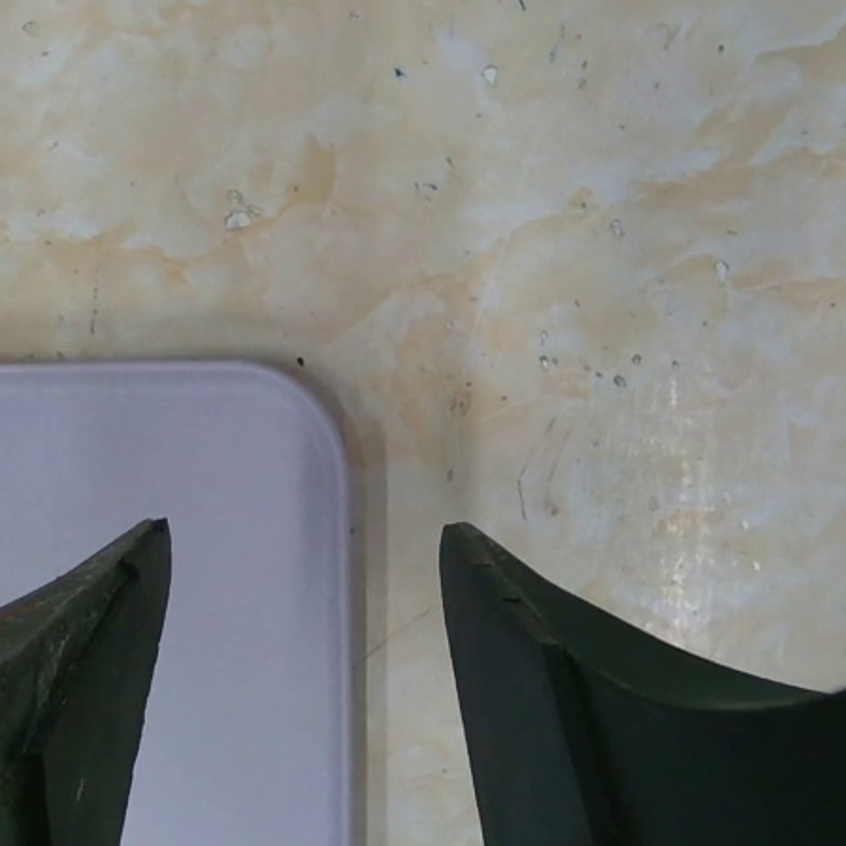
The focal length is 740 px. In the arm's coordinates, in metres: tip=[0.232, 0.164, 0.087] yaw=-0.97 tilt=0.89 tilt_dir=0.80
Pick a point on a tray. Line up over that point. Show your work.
Tray: pixel (6, 547)
Where the gripper would land: (367, 503)
Gap right in the picture ≈ -0.122 m
Gap up in the picture ≈ -0.019 m
Picture right, in the arm's axes = (cos(yaw), sin(yaw)) = (cos(-0.97), sin(-0.97)) = (0.565, -0.825)
Picture up, in the arm's axes = (-sin(yaw), cos(yaw)) = (0.825, 0.565)
Move = gap right · picture right + gap up · picture up = -0.122 · (0.565, -0.825) + (-0.019) · (0.825, 0.565) = (-0.085, 0.090) m
Goal = tip + move = (0.232, 0.164) + (-0.085, 0.090) = (0.147, 0.254) m
Distance to move = √((-0.085)² + 0.090²) = 0.124 m
Lined up already (within 0.02 m)? 0.124 ≥ 0.02, so no
